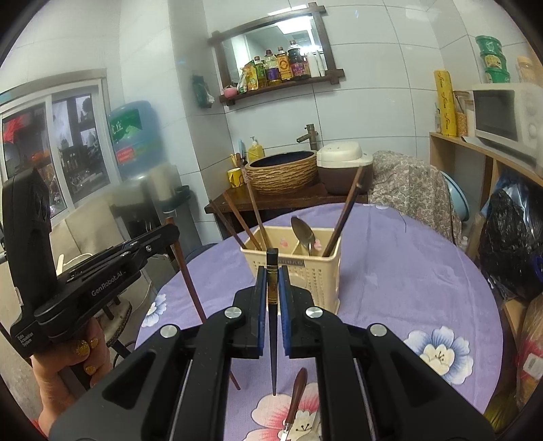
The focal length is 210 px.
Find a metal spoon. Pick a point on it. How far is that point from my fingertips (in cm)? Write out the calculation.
Where the fingertips would meet: at (273, 276), depth ≈ 12.9 cm
Metal spoon: at (302, 230), depth ≈ 31.5 cm
Ahead = object depth - fingertip depth = 31.5 - 12.9 = 18.6 cm
Right of the fingertips ≈ 4.6 cm
Down from the fingertips ≈ -1.9 cm
Straight-line distance = √(ahead² + right² + down²) = √(18.6² + 4.6² + (-1.9)²) = 19.3 cm
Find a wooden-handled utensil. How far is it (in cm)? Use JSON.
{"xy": [355, 189], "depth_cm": 25.7}
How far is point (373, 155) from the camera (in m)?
1.012
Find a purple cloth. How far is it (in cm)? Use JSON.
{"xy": [404, 277], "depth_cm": 35.3}
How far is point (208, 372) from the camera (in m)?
0.045
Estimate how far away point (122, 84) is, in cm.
89.4
